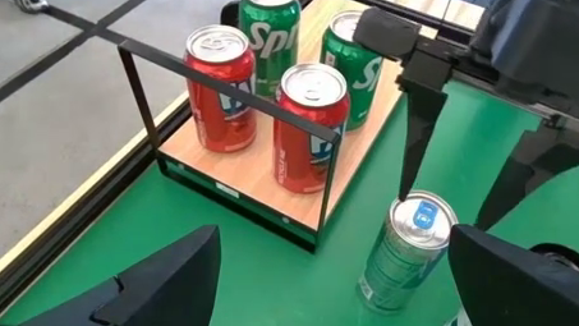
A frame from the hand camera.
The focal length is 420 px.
Along the tool axis, the green Sprite can at pixel (x=358, y=63) sits beyond the tool tip by 32cm.
Along the gripper's pointing direction, the silver lid at pixel (x=312, y=83) lies ahead of the fingertips by 26cm.
Taken left-right from the claw, the green Sprite can at pixel (x=358, y=63) is located 5cm to the right.
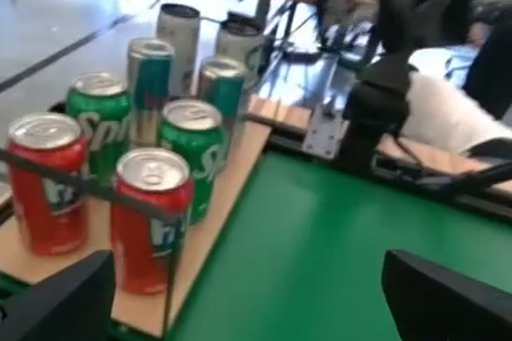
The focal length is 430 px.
Along the tool axis, the can at pixel (x=154, y=176) sits beyond the tool tip by 22cm.
Taken left-right from the claw, the can at pixel (x=154, y=176) is located 5cm to the left.
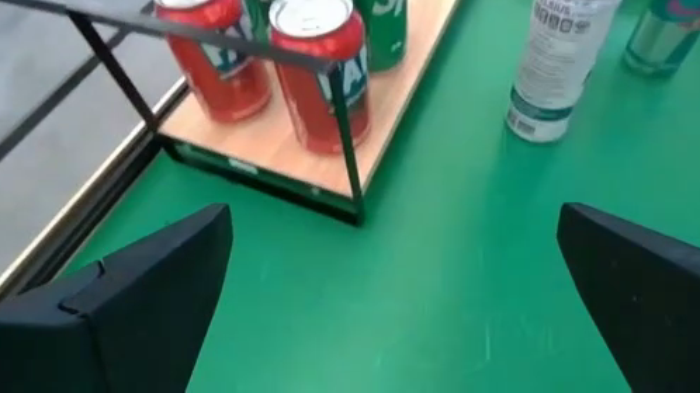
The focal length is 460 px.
Along the tool axis, the silver lid at pixel (x=311, y=11) sits beyond the tool tip by 22cm.
Taken left-right from the claw, the silver lid at pixel (x=311, y=11) is located 4cm to the left.
